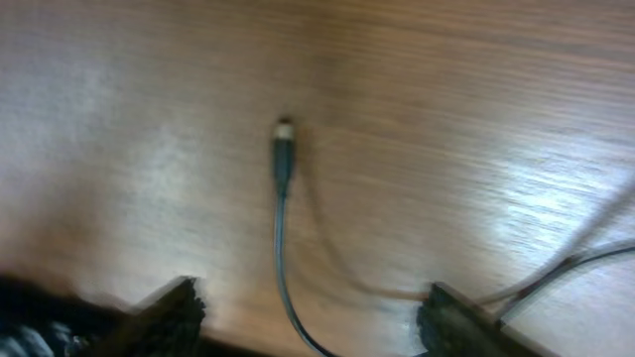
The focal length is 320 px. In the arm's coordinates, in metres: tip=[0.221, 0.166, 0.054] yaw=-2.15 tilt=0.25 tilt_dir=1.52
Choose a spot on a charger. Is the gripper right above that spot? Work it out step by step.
Charger: pixel (285, 163)
Where the gripper would land: (345, 182)
Gap right in the image: about -0.027 m
Gap up in the image: about 0.010 m
Image right, in the arm's axes = (cos(yaw), sin(yaw)) = (cos(-2.15), sin(-2.15)) = (-0.547, -0.837)
Image up, in the arm's axes = (-sin(yaw), cos(yaw)) = (0.837, -0.547)
Move = gap right * image right + gap up * image up = -0.027 * (-0.547, -0.837) + 0.010 * (0.837, -0.547) = (0.023, 0.017) m
New position = tip + move = (0.221, 0.166) + (0.023, 0.017) = (0.244, 0.183) m
Distance to move = sqrt(0.023^2 + 0.017^2) = 0.029 m
Lined up (within 0.02 m)? 0.029 >= 0.02, so no
